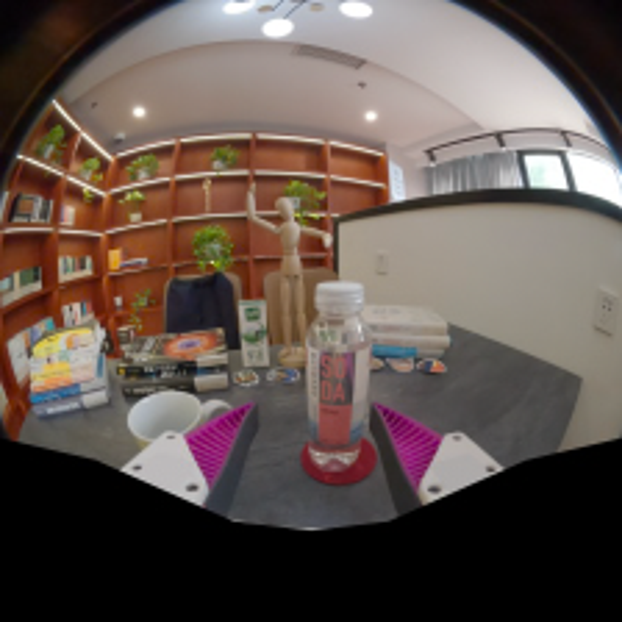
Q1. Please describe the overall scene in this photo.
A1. A gripper with purple ribbed fingers reaches over a dark table holding a bottle, a mug, stacks of books and a jointed wooden figure. Behind the table are reddish-brown wooden shelves with books and green plants. Lights shine from the ceiling, and there is a window on the right.

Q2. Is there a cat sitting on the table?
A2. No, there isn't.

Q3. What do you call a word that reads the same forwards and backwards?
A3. A palindrome.

Q4. By what amount is pixel (392, 317) deeper than the red coaster at (340, 476), in m? Digits only.
A4. 0.304

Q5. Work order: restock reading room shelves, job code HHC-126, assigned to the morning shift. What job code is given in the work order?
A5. The job code is HHC-126.

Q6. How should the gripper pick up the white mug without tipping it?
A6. Grip it gently and keep it upright.

